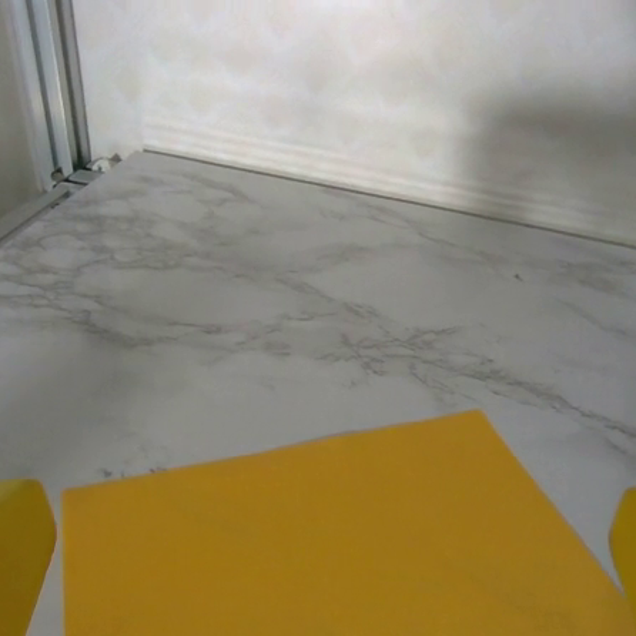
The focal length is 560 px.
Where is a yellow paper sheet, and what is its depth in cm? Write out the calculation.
Location: (390, 555)
Opposite edges: (64, 548), (585, 548)
Apparent span = 585 − 64 = 521 px
Actual span ≈ 20.3 cm
Distance = focal length × actual span ÷ apparent span = 560 × 20.3 ÷ 521 = 21.8 cm
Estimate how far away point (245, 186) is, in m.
0.466
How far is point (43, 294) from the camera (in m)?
0.317
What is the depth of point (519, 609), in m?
0.204
